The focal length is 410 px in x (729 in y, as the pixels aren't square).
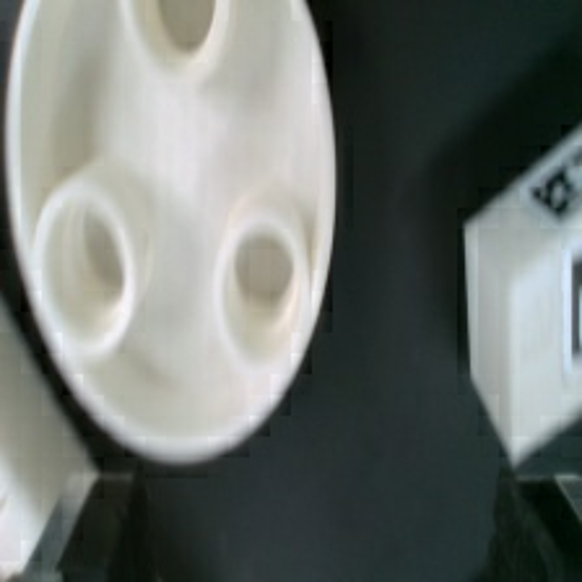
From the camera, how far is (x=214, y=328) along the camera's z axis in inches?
6.21

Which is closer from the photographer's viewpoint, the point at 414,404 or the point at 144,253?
the point at 144,253

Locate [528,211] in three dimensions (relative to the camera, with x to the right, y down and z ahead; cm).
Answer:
(8.1, -1.5, 14.3)

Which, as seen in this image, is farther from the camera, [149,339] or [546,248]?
[149,339]

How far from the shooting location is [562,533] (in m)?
0.07

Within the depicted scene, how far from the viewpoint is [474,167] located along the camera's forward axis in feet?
0.52

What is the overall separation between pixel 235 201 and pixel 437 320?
0.09 metres

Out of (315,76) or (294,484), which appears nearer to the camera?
(315,76)

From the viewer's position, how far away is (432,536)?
7.34 inches

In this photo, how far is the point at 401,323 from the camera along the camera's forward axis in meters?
0.17

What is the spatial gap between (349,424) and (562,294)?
3.27 inches

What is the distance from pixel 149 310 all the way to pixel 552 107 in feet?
0.52

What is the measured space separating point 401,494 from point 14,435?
15.5 cm

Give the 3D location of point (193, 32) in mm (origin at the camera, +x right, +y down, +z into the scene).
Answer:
(-36, -51, 148)

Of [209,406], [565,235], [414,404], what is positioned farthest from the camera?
[414,404]

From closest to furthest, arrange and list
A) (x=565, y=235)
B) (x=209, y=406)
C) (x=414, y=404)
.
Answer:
(x=565, y=235) < (x=209, y=406) < (x=414, y=404)

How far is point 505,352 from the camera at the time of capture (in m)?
0.14

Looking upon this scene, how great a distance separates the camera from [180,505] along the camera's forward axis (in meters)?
0.18

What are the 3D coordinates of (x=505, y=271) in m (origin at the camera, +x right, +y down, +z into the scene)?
(0.067, -0.003, 0.132)

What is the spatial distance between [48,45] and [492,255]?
15.4 centimetres

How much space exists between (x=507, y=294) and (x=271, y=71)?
0.09 meters

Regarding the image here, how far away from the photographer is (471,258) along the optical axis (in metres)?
0.16

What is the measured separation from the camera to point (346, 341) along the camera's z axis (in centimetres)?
16.9
